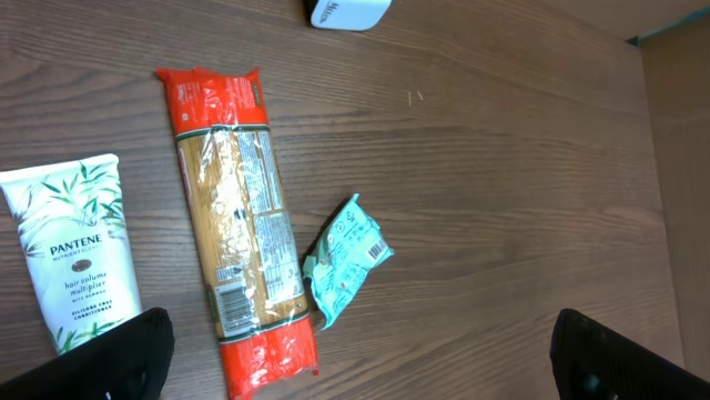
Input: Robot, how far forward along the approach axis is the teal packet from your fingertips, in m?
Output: around 0.244 m
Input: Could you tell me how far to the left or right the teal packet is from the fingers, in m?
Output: 0.005 m to the left
